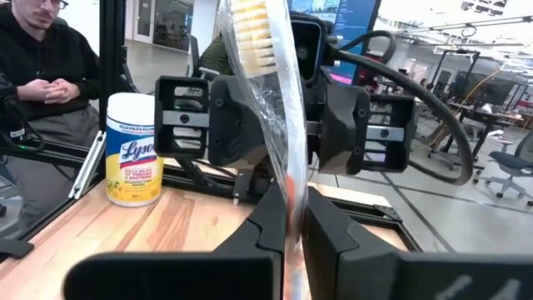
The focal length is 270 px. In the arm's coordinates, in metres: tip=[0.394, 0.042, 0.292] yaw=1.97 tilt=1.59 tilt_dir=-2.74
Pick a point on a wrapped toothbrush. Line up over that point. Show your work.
Wrapped toothbrush: pixel (268, 75)
Where the gripper would land: below the image
Error right in the image: about -0.020 m
Error up in the image: about 0.001 m
Image right, in the arm's axes = (cos(yaw), sin(yaw)) = (cos(1.97), sin(1.97)) = (-0.389, 0.921)
Image up, in the arm's axes = (-sin(yaw), cos(yaw)) = (-0.921, -0.389)
Move = error right * image right + error up * image up = -0.020 * (-0.389, 0.921) + 0.001 * (-0.921, -0.389) = (0.007, -0.019) m
Goal = tip + move = (0.394, 0.042) + (0.007, -0.019) = (0.401, 0.023) m
Distance to move = sqrt(0.007^2 + (-0.019)^2) = 0.02025 m
Lined up to begin with (within 0.02 m)? 0.02025 >= 0.02, so no
